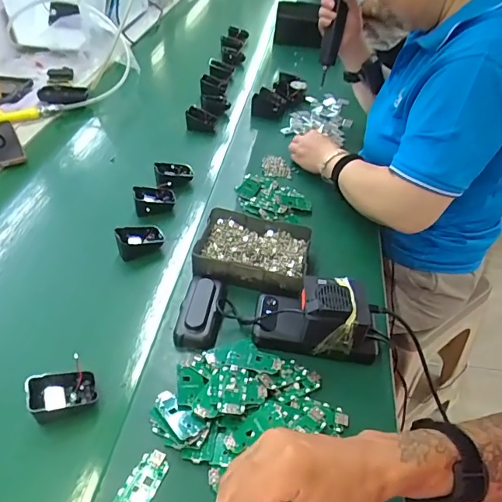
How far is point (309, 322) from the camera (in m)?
0.512
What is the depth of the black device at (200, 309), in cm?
57.7
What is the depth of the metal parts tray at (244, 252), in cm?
65.1
